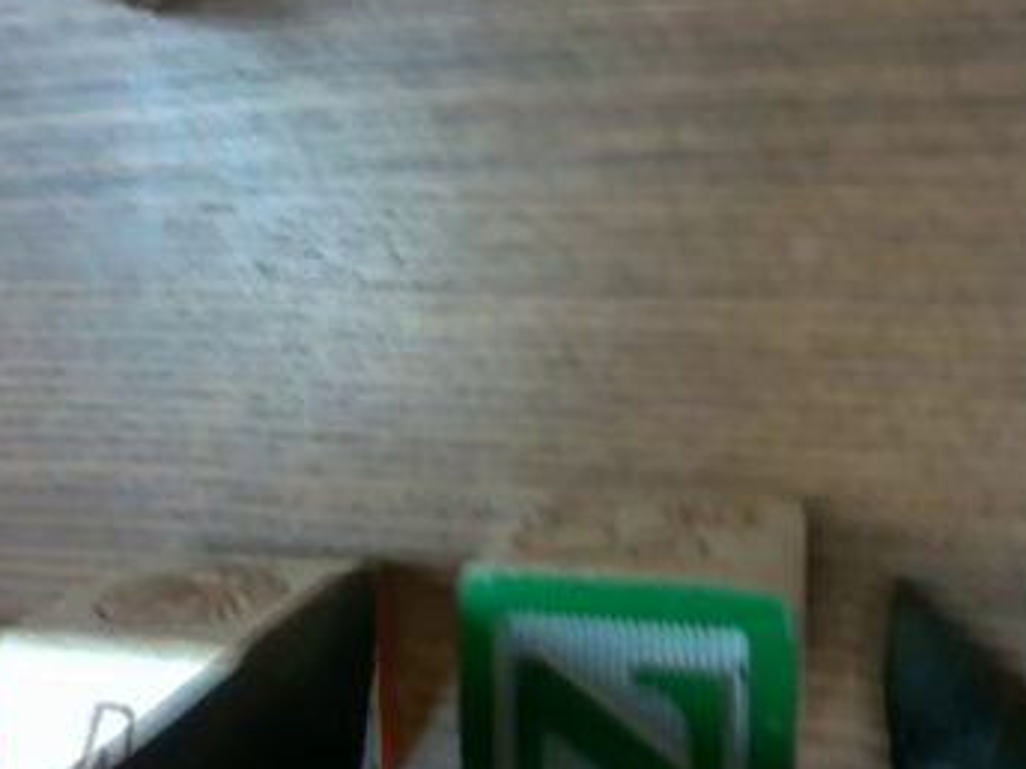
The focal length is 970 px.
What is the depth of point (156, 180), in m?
0.127
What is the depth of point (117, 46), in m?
0.128
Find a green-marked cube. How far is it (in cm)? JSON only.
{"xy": [633, 597], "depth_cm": 8.1}
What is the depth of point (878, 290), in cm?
10.9
